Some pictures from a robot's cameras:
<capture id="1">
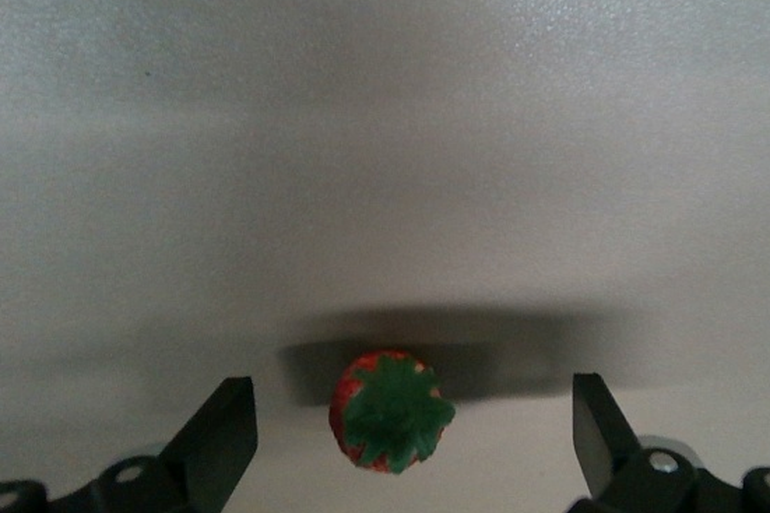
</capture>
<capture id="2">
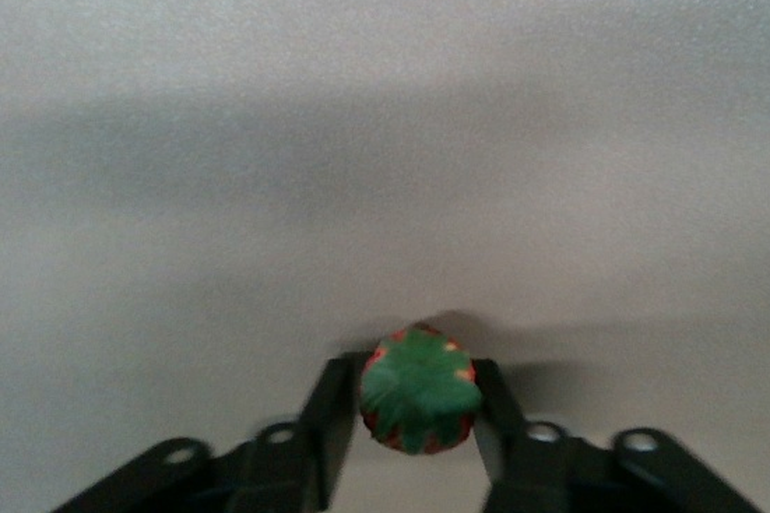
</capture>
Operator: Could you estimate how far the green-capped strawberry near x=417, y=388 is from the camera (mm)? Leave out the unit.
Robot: 131
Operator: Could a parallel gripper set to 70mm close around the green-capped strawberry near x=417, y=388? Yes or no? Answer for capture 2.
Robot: Yes.
